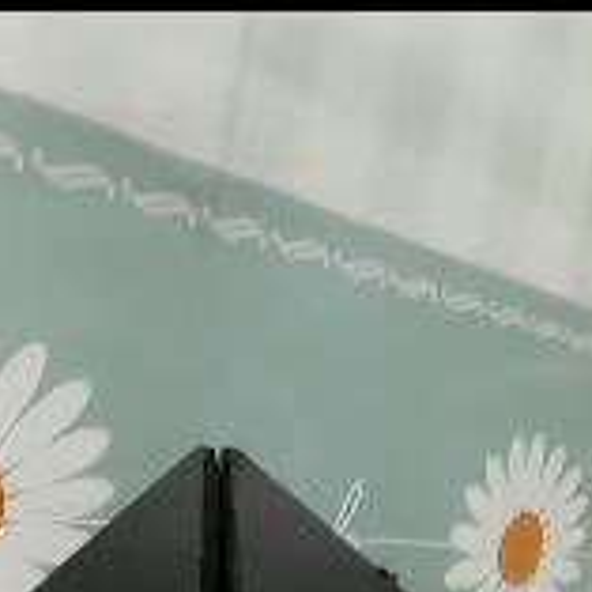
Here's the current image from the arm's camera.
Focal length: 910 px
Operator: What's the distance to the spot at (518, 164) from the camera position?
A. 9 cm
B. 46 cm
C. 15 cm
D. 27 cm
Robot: B
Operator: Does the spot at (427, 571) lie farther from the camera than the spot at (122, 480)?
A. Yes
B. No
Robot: A
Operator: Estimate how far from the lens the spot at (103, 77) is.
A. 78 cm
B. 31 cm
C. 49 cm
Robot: B
